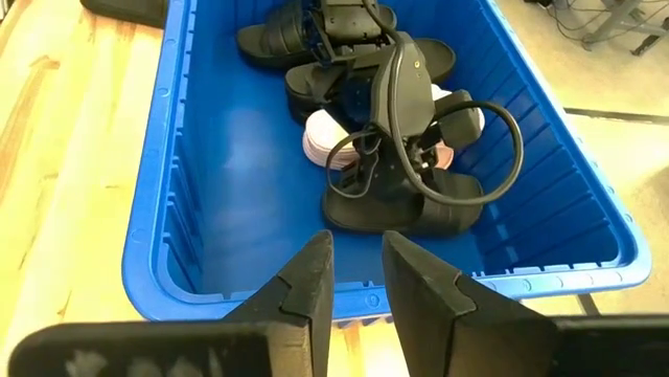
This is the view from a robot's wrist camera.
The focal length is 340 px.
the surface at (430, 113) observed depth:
0.30 meters
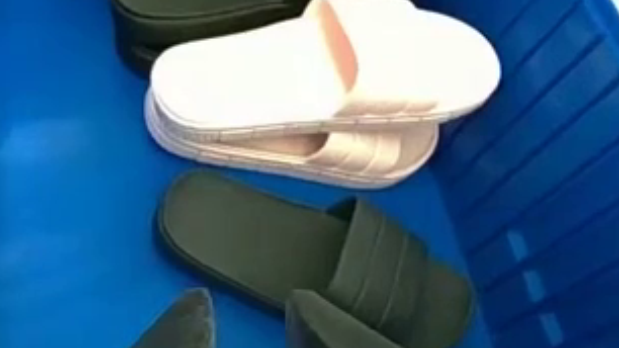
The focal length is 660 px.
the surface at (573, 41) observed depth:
0.47 meters
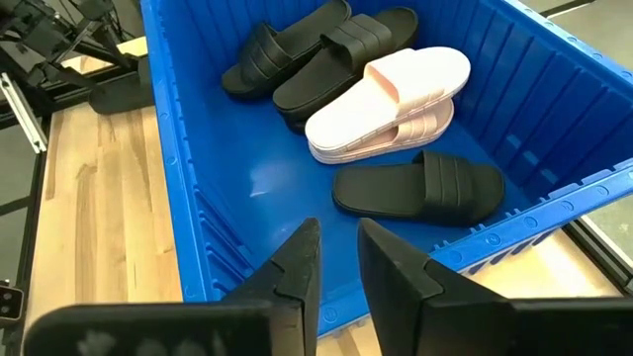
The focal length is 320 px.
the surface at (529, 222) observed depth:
0.24 meters
